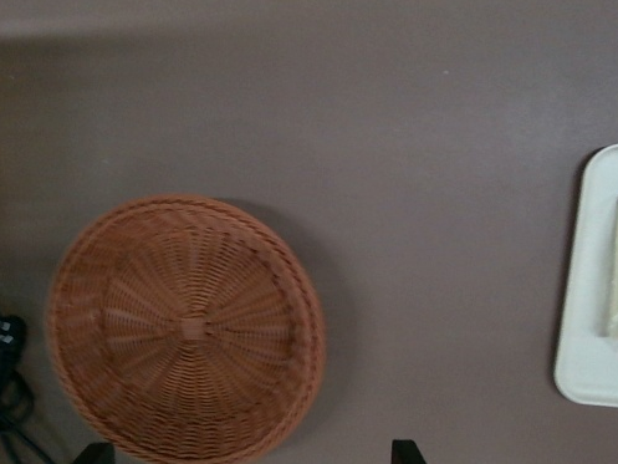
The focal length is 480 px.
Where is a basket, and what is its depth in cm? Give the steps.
Position in the image: (185, 330)
Edges: (84, 231), (287, 434)
Size in the image = sqrt((287 - 84)^2 + (434 - 231)^2) = 287 px
Physical size ≈ 28.9 cm
Depth = focal length * physical size / size in the image = 480 * 28.9 / 287 = 48.3 cm
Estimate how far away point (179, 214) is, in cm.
48.4
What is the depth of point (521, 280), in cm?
49.4
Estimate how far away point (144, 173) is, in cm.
52.1
